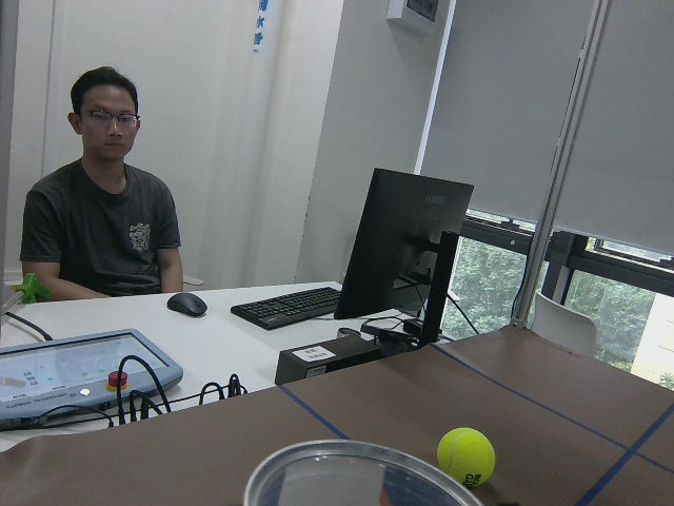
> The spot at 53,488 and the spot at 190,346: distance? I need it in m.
0.584 metres
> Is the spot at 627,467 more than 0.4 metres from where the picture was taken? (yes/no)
Yes
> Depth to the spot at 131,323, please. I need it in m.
1.108 metres
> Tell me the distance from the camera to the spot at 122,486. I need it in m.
0.490 metres
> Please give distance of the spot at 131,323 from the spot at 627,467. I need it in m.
0.988 metres
